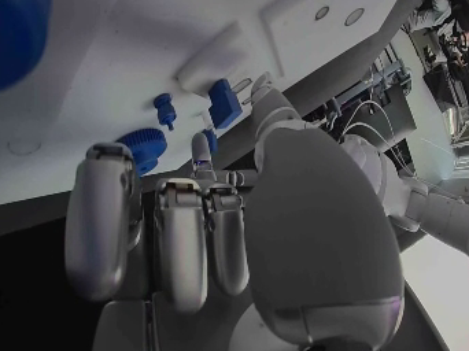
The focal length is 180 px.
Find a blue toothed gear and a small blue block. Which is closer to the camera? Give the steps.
Blue toothed gear: pixel (147, 144), depth ≈ 14.7 cm
Small blue block: pixel (226, 107), depth ≈ 12.7 cm
Compare the depths: 12.7 < 14.7
Closer to the camera: small blue block
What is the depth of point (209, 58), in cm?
10.6
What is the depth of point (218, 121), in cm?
13.3
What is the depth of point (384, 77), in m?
1.138
